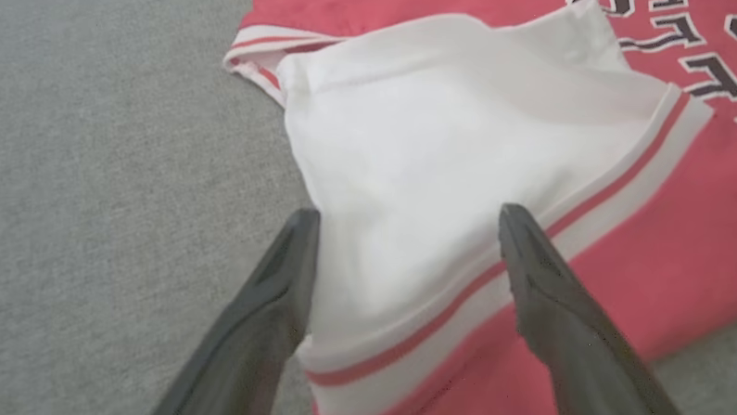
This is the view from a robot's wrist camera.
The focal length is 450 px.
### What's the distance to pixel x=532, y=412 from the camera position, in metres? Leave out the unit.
0.114

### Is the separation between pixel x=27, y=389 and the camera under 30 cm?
yep

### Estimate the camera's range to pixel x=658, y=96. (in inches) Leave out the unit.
5.6

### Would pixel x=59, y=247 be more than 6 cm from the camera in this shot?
yep

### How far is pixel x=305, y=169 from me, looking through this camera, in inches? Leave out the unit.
5.5

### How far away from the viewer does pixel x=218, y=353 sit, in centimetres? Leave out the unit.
7.2

